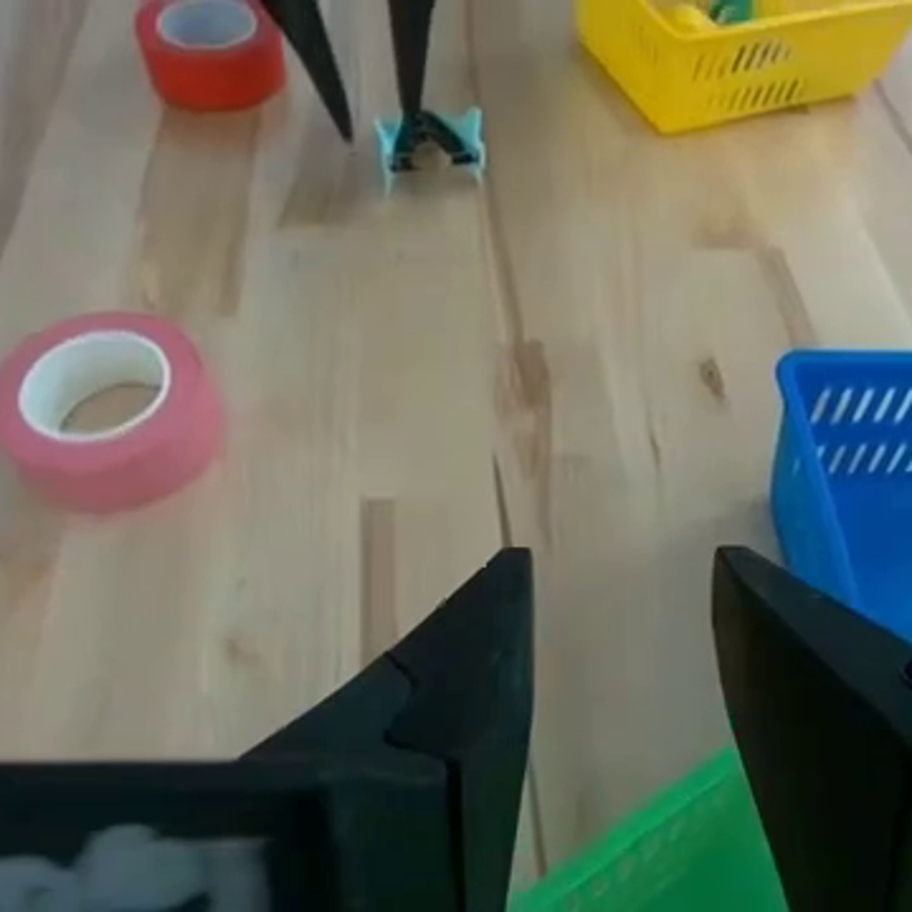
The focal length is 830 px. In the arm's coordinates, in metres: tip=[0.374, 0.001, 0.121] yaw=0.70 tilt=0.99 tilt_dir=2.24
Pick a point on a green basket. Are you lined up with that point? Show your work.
Green basket: at (682, 860)
Spot straight below the gripper: (578, 822)
Offset right in the image ~ 0.023 m
Offset up in the image ~ -0.012 m
Image right, in the arm's axes = (cos(yaw), sin(yaw)) = (cos(0.70), sin(0.70)) = (0.765, 0.644)
Image up, in the arm's axes = (-sin(yaw), cos(yaw)) = (-0.644, 0.765)
Move = offset right * image right + offset up * image up = 0.023 * (0.765, 0.644) + (-0.012) * (-0.644, 0.765) = (0.025, 0.006) m
New position = tip + move = (0.374, 0.001) + (0.025, 0.006) = (0.399, 0.007) m
Length of the move = sqrt(0.025**2 + 0.006**2) = 0.026 m
Lined up (within 0.02 m)? 0.026 >= 0.02, so no
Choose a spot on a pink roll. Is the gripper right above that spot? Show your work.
Pink roll: at (107, 469)
Spot straight below the gripper: (578, 822)
Offset right in the image ~ -0.137 m
Offset up in the image ~ 0.087 m
Image right, in the arm's axes = (cos(yaw), sin(yaw)) = (cos(0.70), sin(0.70)) = (0.765, 0.644)
Image up, in the arm's axes = (-sin(yaw), cos(yaw)) = (-0.644, 0.765)
Move = offset right * image right + offset up * image up = -0.137 * (0.765, 0.644) + 0.087 * (-0.644, 0.765) = (-0.161, -0.022) m
New position = tip + move = (0.374, 0.001) + (-0.161, -0.022) = (0.213, -0.021) m
Length of the move = sqrt((-0.161)**2 + (-0.022)**2) = 0.162 m
Lined up (within 0.02 m)? 0.162 >= 0.02, so no
